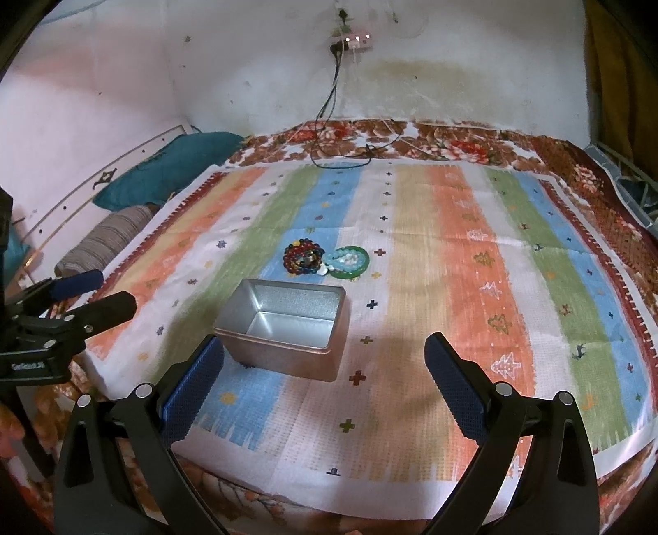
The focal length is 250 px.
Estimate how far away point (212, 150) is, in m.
0.923
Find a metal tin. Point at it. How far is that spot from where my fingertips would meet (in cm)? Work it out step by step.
Where the fingertips would meet: pixel (330, 338), depth: about 12.9 cm
Metal tin: pixel (286, 327), depth: about 33.5 cm
Ahead = object depth - fingertip depth = 33.5 - 12.9 = 20.6 cm
Right of the fingertips: about -5.8 cm
Down from the fingertips: about 4.3 cm
Total distance = sqrt(ahead^2 + right^2 + down^2) = sqrt(20.6^2 + (-5.8)^2 + 4.3^2) = 21.8 cm
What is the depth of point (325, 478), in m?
0.173
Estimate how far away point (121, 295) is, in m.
0.112
